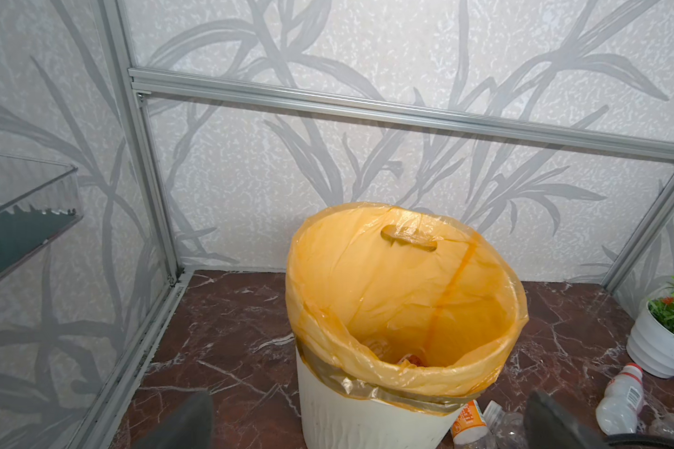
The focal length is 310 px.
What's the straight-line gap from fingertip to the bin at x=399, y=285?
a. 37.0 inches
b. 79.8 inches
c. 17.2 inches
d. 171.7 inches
c. 17.2 inches
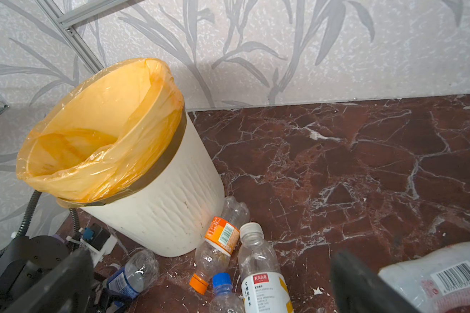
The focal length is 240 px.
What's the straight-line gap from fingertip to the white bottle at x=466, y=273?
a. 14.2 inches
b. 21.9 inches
a. 14.2 inches
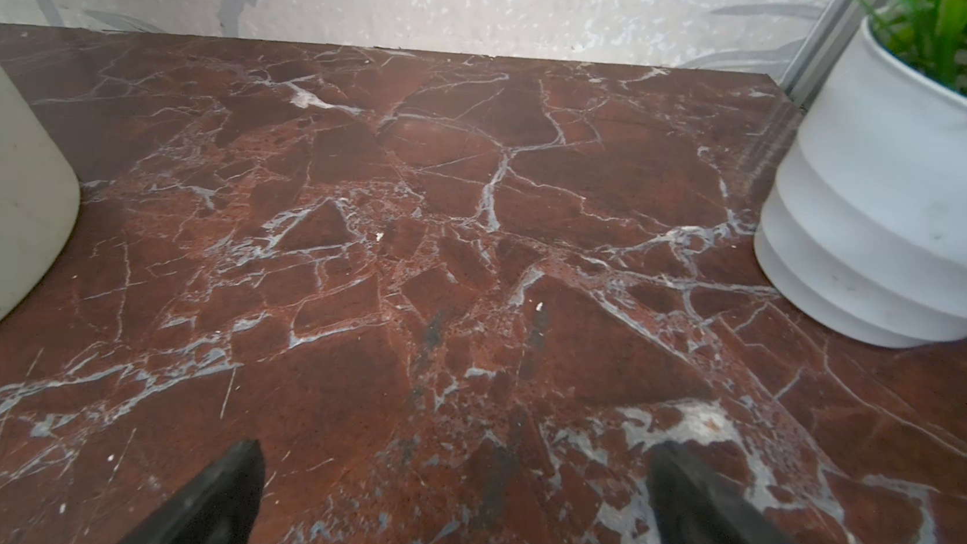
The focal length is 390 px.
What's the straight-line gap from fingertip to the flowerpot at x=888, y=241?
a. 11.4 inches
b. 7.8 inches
b. 7.8 inches
